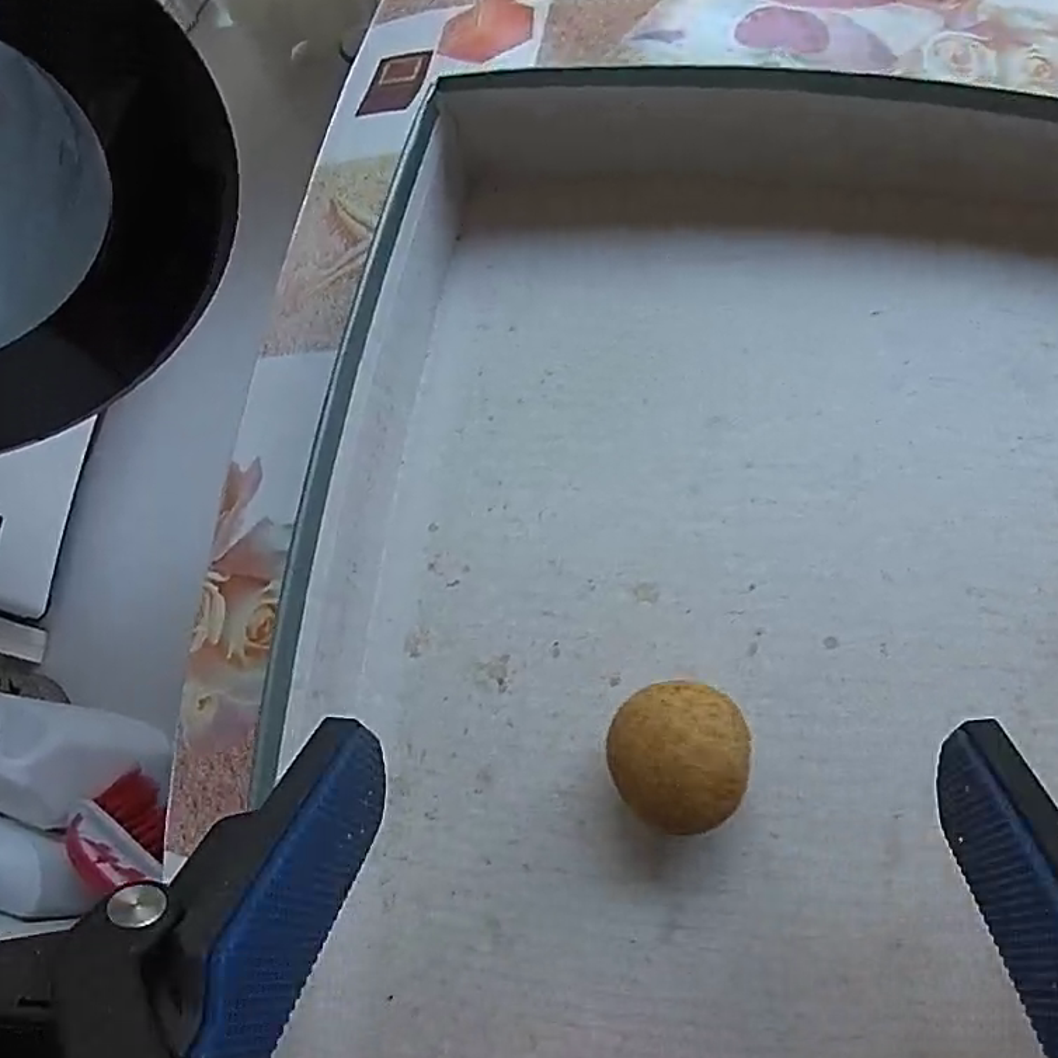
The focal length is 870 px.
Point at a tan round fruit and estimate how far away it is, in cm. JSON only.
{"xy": [678, 745], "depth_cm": 14.0}
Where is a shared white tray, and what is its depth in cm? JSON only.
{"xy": [803, 397], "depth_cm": 18.3}
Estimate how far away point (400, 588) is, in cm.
17.9
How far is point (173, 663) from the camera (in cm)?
76.8
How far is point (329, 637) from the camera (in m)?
0.16
